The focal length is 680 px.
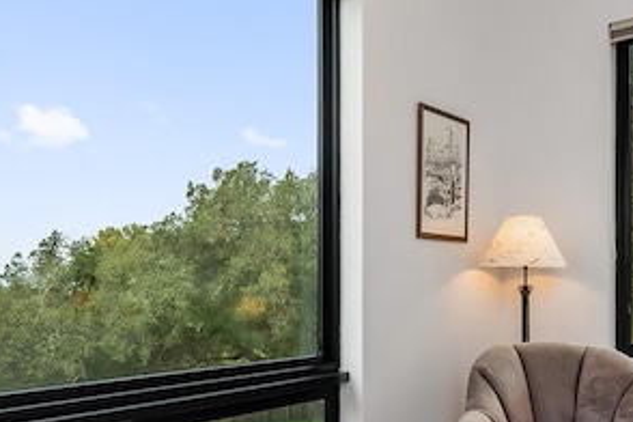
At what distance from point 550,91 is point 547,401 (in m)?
1.65

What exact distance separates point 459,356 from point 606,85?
1.51m

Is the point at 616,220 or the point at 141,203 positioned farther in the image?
the point at 616,220

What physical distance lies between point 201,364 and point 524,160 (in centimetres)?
217

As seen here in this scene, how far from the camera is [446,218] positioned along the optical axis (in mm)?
3270

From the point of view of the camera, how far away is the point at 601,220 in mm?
3368

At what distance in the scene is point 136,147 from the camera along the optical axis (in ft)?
7.18

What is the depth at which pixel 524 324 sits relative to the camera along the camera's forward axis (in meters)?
3.32

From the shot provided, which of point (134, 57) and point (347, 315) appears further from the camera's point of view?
point (347, 315)

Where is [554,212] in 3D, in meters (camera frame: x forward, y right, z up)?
(3.51, 1.23, -0.02)

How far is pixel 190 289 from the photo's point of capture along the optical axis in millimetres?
2263

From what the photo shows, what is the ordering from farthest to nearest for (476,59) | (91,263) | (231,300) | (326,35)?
(476,59), (326,35), (231,300), (91,263)

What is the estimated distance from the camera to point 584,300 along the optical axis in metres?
3.37

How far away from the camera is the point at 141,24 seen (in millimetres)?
2251

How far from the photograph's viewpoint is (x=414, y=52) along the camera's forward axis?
3155 mm

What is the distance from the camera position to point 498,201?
3.68 m

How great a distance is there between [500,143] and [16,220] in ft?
8.59

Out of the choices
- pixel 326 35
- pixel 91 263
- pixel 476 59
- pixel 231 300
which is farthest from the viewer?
pixel 476 59

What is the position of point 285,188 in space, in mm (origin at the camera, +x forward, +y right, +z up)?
(2691, -121, 79)

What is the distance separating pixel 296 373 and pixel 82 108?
121 centimetres

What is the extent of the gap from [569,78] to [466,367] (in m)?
1.55

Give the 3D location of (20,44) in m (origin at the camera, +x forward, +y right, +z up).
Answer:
(1.93, -0.81, 0.44)
